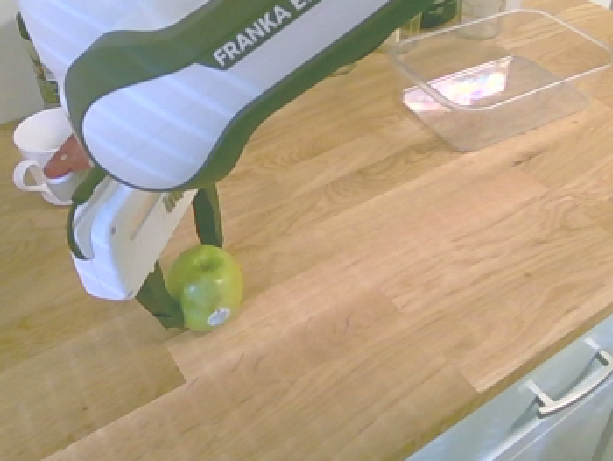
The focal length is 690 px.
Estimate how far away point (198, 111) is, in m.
0.337
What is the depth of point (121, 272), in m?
0.487
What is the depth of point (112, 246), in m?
0.475
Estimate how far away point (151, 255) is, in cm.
52.3
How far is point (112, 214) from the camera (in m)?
0.473
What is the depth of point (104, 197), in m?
0.482
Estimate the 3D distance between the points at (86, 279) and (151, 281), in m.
0.063
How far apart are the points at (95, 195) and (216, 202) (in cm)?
17.4
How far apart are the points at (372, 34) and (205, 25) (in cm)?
7.7
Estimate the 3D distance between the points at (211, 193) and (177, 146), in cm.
28.5
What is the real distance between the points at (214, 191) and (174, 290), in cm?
10.0
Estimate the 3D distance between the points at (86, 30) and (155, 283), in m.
0.218
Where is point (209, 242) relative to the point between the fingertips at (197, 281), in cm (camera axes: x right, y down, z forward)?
0.7, -3.2, 2.4
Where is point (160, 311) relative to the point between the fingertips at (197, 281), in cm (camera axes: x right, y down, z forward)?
-2.3, 1.6, -4.8
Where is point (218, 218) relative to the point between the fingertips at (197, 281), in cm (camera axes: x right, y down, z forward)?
1.8, -5.8, 0.7
